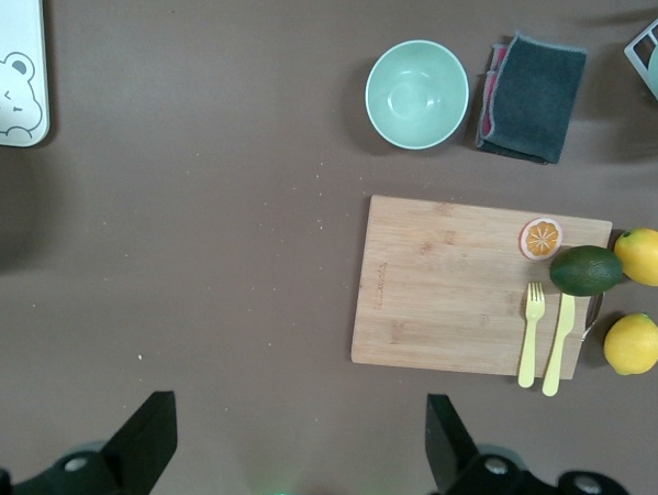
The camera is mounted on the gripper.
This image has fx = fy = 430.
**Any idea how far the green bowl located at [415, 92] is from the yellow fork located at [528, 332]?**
~36.3 centimetres

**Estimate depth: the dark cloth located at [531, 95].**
Its depth is about 52.2 centimetres.

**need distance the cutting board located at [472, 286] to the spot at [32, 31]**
Roughly 64.0 centimetres in a straight line.

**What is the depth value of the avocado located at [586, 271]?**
It's 52.1 centimetres away.

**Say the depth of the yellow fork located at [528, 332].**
It's 59.2 centimetres away.

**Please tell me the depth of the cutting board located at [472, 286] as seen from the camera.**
Roughly 58.0 centimetres from the viewpoint.

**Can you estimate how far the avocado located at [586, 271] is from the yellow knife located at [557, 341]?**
Estimated: 12.8 centimetres.

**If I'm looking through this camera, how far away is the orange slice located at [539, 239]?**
I'd estimate 56.3 centimetres.

